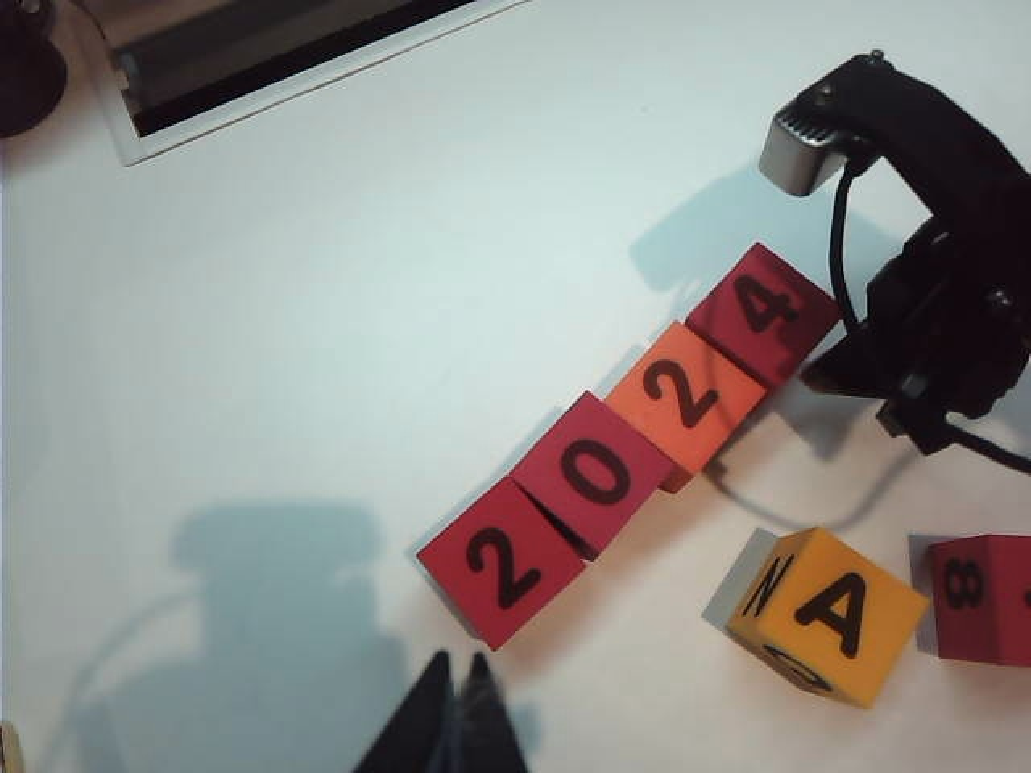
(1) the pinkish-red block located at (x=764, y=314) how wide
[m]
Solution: 0.048 m
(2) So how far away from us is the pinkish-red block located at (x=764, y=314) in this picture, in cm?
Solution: 32.0 cm
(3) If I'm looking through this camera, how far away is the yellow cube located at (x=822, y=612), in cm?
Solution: 28.9 cm
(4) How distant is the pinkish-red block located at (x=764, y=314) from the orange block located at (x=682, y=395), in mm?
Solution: 51 mm
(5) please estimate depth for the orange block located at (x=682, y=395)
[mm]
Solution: 314 mm
